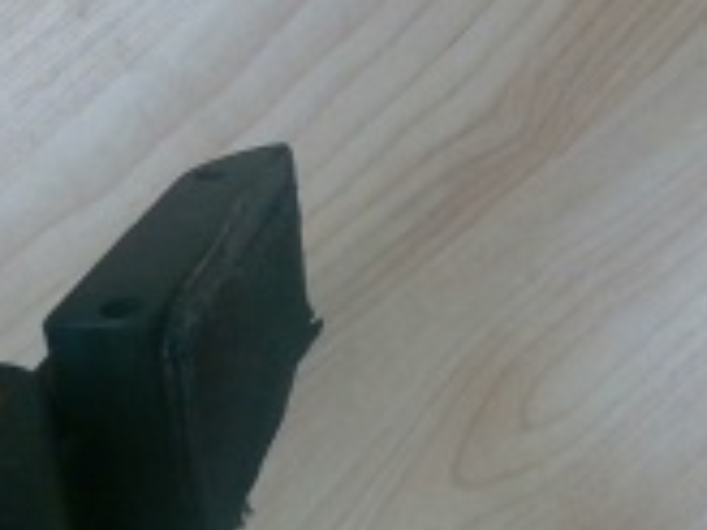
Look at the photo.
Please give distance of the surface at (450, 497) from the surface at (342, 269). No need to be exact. 6 cm
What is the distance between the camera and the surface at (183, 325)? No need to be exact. 8 cm
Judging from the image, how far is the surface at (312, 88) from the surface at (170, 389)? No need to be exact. 17 cm
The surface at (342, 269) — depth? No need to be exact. 24 cm
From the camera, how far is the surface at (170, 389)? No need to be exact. 8 cm
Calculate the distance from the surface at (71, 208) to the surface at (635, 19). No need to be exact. 15 cm
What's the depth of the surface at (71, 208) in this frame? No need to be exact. 24 cm
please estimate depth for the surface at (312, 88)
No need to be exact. 24 cm
